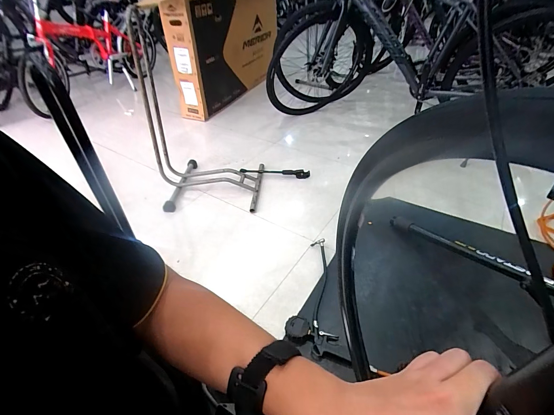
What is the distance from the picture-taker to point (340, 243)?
1.855ft

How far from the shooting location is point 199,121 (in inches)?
81.93

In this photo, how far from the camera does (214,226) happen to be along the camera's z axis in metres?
1.379

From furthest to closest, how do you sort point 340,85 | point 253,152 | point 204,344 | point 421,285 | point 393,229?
1. point 340,85
2. point 253,152
3. point 393,229
4. point 421,285
5. point 204,344

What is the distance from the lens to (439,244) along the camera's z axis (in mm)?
1044

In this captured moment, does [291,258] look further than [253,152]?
No

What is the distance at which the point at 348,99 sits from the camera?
2316mm

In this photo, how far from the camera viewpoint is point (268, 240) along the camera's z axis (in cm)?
121.5

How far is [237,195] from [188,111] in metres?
1.068

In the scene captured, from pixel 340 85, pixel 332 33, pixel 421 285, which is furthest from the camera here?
pixel 340 85

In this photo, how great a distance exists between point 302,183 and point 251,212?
1.098ft

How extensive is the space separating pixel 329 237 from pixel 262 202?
0.369 meters

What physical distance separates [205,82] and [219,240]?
128.8cm

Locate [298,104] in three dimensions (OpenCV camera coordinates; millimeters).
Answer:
(158, -741, 2106)

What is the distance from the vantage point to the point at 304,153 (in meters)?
1.710

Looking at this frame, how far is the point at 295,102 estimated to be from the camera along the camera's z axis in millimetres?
2103

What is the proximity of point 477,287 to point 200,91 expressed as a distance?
1.903 m

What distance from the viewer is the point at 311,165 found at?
1.602m

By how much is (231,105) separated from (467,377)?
87.55 inches

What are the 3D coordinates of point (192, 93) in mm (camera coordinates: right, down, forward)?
(-573, -777, 1980)

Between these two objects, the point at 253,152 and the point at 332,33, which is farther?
the point at 332,33

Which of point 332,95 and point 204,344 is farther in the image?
point 332,95

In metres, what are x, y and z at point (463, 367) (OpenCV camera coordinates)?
(0.144, 0.123, 0.225)
